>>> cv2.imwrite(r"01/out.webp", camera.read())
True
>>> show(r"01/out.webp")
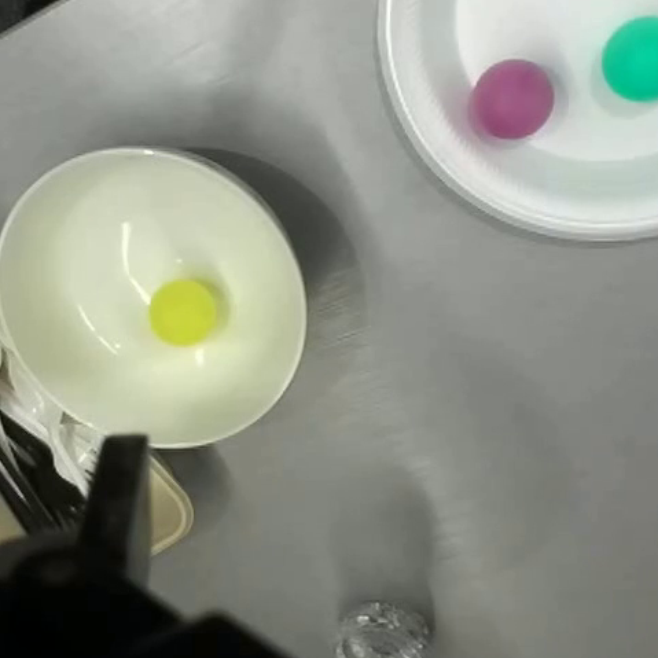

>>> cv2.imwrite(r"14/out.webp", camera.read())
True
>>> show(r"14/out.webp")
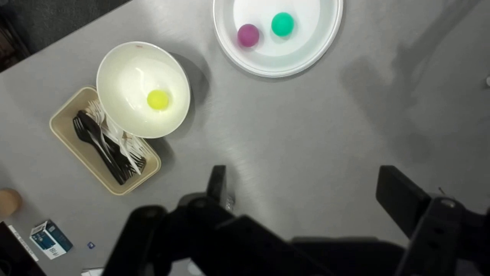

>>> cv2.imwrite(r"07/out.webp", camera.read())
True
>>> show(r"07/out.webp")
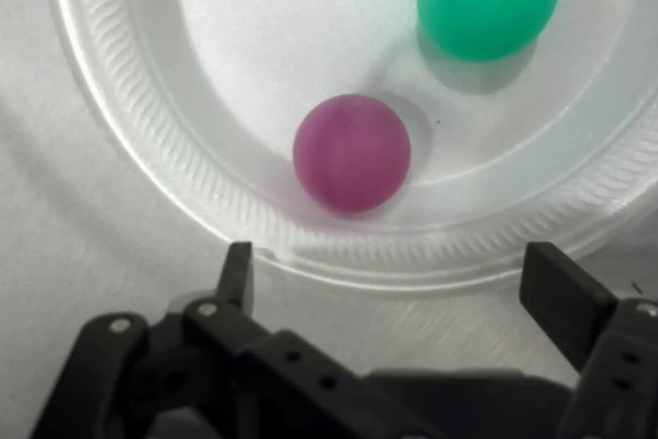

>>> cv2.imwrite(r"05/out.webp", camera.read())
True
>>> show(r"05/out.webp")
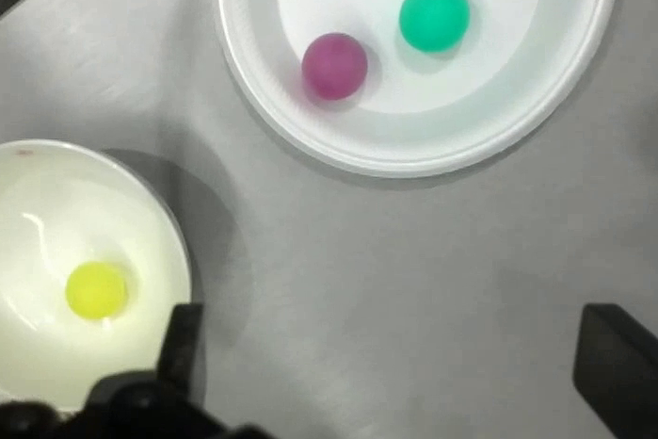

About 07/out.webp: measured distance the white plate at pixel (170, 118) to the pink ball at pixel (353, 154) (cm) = 6.9
